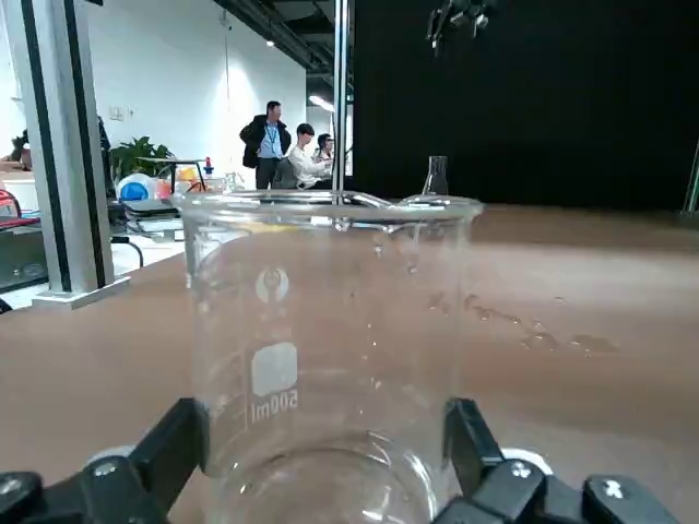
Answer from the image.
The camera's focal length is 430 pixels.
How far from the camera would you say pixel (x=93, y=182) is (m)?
0.378
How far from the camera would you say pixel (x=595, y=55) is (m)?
1.290
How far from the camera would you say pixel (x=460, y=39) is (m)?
1.350
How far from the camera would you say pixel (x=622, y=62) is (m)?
1.284
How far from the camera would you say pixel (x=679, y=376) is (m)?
0.280
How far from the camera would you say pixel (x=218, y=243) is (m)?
0.126
